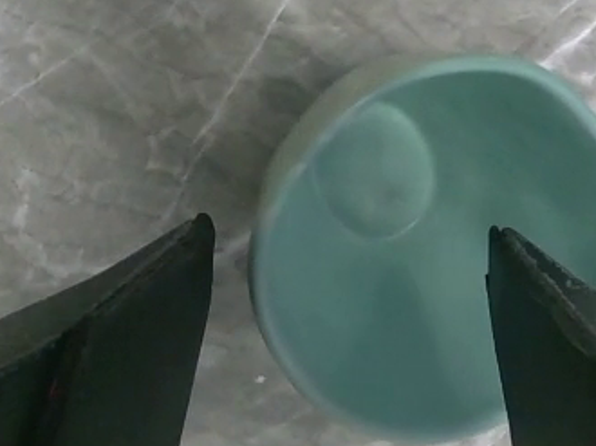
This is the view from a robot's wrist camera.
The gap between the jaw tips and the cup @ (x=443, y=242) is about 0.064 m.
